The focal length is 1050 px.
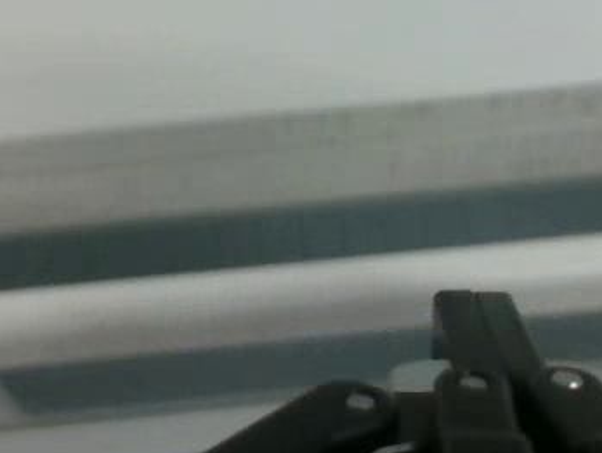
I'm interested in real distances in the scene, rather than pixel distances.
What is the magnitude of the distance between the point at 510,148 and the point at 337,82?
2.26 inches

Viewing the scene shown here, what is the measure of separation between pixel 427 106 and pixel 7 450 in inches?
12.22

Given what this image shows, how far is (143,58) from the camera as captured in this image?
0.997 feet

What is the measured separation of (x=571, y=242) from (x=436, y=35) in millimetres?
70

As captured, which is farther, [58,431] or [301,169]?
[58,431]

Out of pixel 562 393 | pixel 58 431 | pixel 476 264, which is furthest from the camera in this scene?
pixel 58 431

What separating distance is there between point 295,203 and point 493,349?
0.584 feet

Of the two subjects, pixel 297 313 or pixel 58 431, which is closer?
pixel 297 313

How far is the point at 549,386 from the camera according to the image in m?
0.139

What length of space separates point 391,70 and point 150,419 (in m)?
0.256

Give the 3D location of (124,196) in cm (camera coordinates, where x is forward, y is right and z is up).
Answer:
(31.6, -5.3, 0.9)

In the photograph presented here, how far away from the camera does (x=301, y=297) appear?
0.947 feet

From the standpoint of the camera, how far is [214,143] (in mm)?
300

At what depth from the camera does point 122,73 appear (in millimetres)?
302

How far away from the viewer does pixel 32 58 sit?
12.10 inches

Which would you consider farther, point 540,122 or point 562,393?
point 540,122

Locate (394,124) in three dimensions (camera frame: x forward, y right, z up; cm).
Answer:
(29.8, 2.7, 2.9)

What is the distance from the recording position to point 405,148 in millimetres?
307

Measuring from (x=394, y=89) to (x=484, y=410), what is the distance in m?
0.175

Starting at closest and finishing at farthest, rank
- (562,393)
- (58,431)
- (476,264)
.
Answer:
(562,393), (476,264), (58,431)

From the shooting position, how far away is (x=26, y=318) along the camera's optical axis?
287 mm

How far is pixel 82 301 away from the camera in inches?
11.38

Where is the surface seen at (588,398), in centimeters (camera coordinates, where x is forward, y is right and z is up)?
(13.6, 3.7, -2.2)
